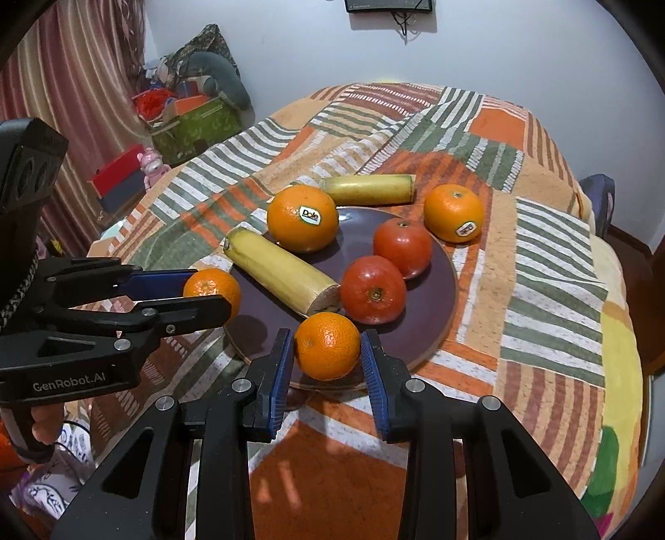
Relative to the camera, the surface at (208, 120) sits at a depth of 47in.
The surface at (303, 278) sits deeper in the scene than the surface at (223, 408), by 4in.
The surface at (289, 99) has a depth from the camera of 49in.
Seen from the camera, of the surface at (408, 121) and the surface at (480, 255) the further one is the surface at (408, 121).
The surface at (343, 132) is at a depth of 17in.
